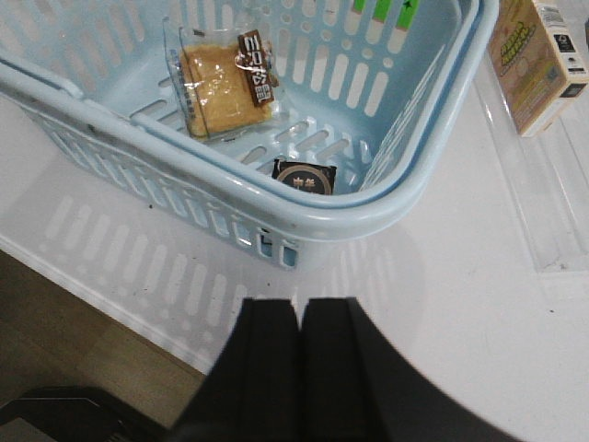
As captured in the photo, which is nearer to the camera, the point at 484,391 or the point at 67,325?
the point at 484,391

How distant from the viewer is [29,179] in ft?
1.33

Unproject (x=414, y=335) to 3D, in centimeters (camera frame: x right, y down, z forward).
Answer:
(10.0, 10.2, 37.2)

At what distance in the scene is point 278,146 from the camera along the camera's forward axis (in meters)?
0.43

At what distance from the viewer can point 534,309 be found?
1.276ft

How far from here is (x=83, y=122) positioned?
22.1 cm

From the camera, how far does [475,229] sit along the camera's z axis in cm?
41.9

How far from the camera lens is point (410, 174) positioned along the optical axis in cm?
21.9

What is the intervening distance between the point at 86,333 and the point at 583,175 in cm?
107.2

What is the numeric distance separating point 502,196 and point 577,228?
0.239 feet

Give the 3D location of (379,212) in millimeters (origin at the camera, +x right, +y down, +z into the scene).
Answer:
(41, 1, 209)

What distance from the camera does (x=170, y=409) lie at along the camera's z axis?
104.6cm

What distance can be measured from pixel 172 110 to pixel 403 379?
41.1 cm

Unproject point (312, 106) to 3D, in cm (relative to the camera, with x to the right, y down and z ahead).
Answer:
(2.1, -10.3, 45.2)

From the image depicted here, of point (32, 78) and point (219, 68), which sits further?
point (219, 68)

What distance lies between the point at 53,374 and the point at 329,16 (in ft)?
3.45

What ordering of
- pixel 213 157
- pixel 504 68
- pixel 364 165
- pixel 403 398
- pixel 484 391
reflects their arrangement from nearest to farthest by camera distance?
pixel 403 398, pixel 213 157, pixel 484 391, pixel 364 165, pixel 504 68

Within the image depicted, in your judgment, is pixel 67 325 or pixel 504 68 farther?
pixel 67 325

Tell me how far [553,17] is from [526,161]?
13.4 cm

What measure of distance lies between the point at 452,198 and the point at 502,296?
98 mm

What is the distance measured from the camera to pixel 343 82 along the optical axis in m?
0.41

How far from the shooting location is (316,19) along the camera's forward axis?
0.38 meters

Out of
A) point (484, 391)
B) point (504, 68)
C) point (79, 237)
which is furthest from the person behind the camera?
point (504, 68)
